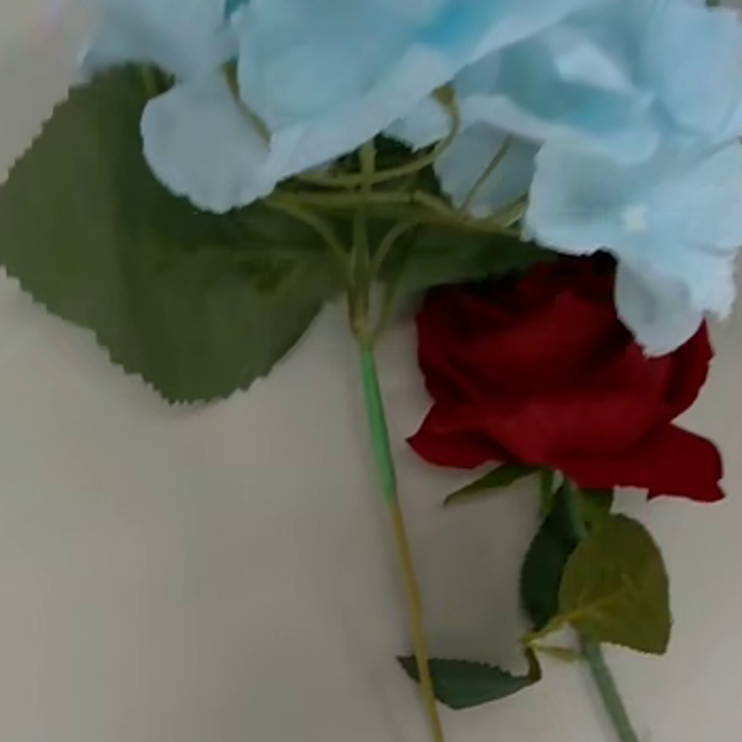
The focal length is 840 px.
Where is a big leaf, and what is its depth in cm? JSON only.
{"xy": [85, 217], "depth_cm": 19.7}
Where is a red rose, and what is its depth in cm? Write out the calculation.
Position in the image: (554, 367)
Opposite edges: (422, 365), (703, 382)
Size in the image = √((703 - 422)² + (382 - 365)²) = 282 px
Real size ≈ 7.6 cm
Depth = focal length × real size / size in the image = 840 × 7.6 / 282 = 22.6 cm
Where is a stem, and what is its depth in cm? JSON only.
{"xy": [374, 405], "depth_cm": 25.2}
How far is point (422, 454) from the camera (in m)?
0.24
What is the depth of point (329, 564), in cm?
26.1
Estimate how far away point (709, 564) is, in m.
0.31
